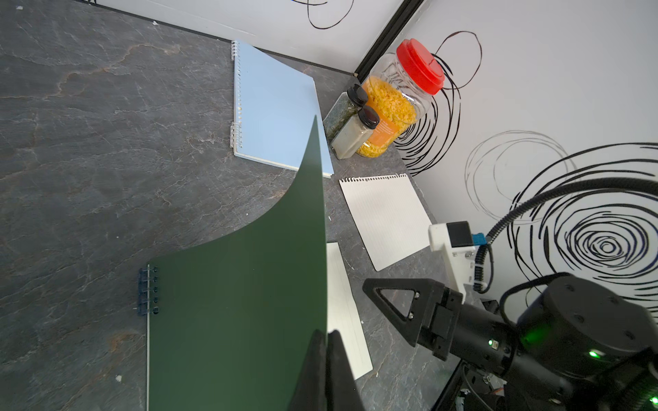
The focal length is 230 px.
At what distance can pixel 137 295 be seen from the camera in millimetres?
228

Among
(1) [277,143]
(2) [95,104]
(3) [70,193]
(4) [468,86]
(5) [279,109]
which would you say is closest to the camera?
(3) [70,193]

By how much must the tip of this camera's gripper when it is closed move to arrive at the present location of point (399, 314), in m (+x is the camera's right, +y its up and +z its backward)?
(0.082, -0.064, -0.166)

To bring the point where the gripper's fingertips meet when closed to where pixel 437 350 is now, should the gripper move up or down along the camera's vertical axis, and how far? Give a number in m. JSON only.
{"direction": "down", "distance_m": 0.084}

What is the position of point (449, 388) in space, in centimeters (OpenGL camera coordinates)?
(20.7, -28.7, -38.8)

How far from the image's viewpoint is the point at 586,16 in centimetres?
41.3

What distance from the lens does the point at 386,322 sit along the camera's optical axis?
0.381 m

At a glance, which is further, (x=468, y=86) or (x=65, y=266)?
(x=468, y=86)

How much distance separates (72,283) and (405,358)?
0.426 m

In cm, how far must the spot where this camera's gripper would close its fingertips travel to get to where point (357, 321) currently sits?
28.3

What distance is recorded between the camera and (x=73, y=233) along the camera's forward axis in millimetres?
221

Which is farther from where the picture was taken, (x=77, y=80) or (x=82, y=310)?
(x=77, y=80)

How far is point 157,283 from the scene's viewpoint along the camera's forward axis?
0.236m

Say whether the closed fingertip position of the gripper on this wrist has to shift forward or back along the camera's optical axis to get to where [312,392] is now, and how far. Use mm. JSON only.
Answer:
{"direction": "back", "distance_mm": 32}

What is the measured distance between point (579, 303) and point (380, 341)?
24.3 centimetres

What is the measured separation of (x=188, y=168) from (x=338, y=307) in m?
0.279

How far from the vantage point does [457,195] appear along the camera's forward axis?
0.622 meters

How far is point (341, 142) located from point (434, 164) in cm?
32.5

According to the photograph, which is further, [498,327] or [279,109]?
[279,109]

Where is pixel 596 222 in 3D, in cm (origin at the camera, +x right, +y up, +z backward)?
(52.7, -2.7, -45.0)

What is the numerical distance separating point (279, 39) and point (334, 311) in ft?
1.878

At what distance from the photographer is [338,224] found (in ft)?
1.366

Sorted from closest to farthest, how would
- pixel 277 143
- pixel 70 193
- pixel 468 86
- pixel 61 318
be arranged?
pixel 61 318 < pixel 70 193 < pixel 277 143 < pixel 468 86

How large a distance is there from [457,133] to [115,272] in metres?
0.701

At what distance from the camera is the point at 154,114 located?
0.314 meters

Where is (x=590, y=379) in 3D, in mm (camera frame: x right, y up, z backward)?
(228, -139, -198)

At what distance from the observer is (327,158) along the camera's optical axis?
46.8cm
